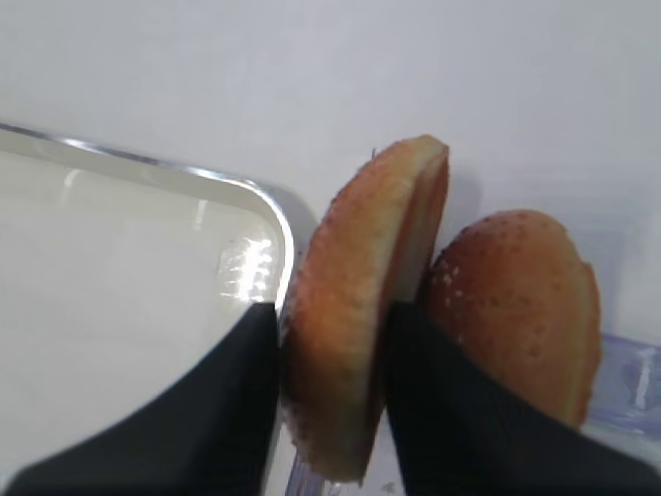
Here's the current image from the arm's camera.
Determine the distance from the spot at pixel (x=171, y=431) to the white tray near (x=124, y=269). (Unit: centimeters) 17.1 centimeters
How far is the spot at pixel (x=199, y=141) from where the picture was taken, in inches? 8.8 inches
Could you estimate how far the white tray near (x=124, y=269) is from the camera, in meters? 0.223 meters
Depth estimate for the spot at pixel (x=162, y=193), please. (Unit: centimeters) 22.4 centimeters
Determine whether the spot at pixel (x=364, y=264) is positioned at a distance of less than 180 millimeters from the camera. yes
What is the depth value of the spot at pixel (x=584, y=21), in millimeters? 206 millimeters
